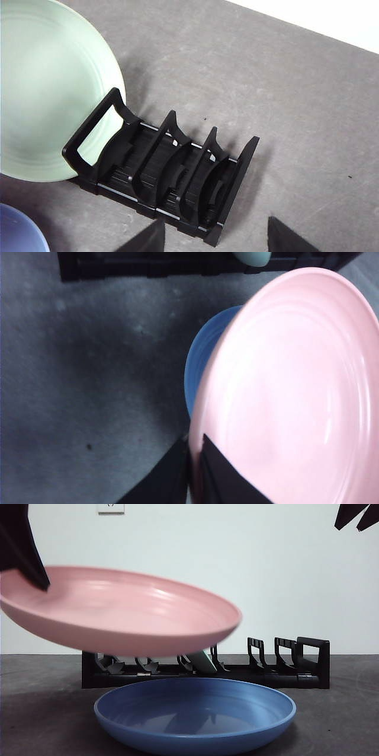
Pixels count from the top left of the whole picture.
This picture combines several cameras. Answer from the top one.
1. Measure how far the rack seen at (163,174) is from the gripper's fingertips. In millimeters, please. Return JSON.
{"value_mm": 254}
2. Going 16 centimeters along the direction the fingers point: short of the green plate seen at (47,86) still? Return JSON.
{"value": true}
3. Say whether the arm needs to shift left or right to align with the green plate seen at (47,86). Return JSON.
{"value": "left"}
